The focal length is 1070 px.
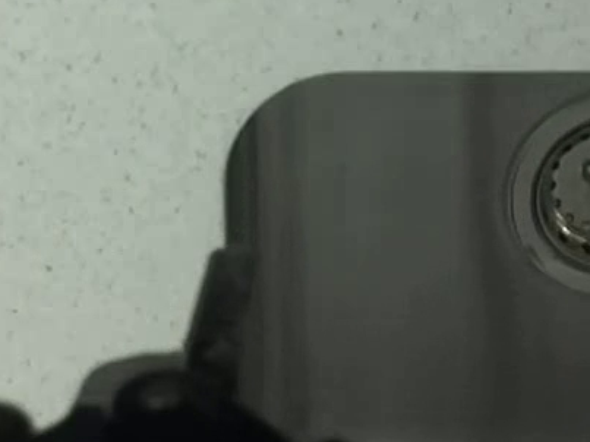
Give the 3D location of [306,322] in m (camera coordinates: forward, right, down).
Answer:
(0.587, 0.007, 0.055)

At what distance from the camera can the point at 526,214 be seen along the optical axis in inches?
22.55

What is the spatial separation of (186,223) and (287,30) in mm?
83

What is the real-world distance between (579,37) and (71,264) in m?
0.204

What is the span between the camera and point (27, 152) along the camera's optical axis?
1.283ft

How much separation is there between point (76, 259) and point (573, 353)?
1.017 feet

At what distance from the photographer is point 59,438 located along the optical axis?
0.390ft

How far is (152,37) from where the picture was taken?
1.223ft

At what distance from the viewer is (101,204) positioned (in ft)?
1.306

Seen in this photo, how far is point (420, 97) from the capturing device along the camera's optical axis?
548mm

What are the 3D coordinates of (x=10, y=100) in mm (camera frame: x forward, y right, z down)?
(383, -101, -43)

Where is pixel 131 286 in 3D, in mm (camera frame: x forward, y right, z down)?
(411, -62, 24)

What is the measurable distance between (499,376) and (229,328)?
19.37 inches

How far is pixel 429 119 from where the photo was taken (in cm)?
55.2

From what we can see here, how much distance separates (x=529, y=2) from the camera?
365mm

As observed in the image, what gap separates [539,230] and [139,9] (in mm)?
289

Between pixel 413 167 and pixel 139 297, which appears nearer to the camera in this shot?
pixel 139 297

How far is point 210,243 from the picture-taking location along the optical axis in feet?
1.325

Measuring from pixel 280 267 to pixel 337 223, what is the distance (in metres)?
0.038
